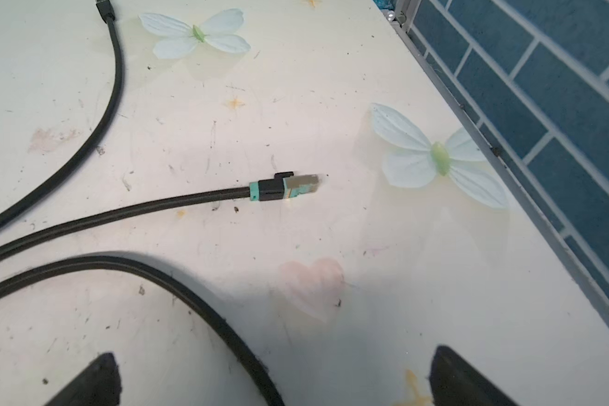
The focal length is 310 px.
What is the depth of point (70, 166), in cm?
19.7
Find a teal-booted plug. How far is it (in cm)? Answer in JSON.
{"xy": [285, 185], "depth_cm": 19.4}
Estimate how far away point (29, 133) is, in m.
0.22
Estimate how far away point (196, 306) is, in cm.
15.1
